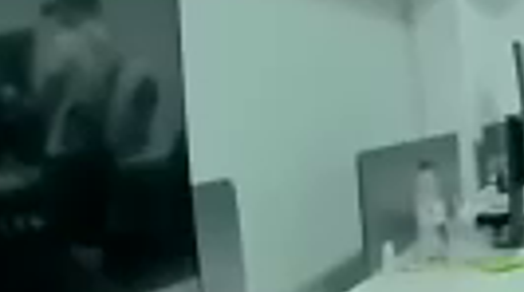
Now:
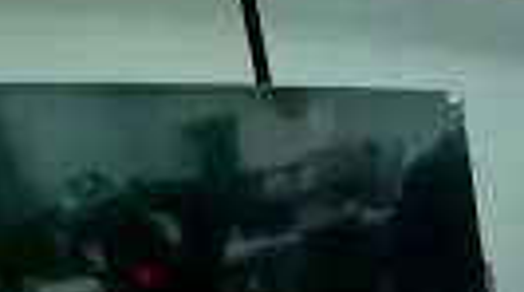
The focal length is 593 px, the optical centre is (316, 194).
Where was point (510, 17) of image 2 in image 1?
out of view
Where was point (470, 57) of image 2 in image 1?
out of view
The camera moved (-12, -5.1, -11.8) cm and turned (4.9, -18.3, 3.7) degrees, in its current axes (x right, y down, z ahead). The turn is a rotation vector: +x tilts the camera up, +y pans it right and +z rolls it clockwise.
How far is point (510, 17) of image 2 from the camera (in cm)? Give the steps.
Match in image 1: out of view, so can't triangulate
Depth ≈ 164.8 cm
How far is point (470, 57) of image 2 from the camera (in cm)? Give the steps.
Match in image 1: out of view, so can't triangulate
Depth ≈ 145.0 cm
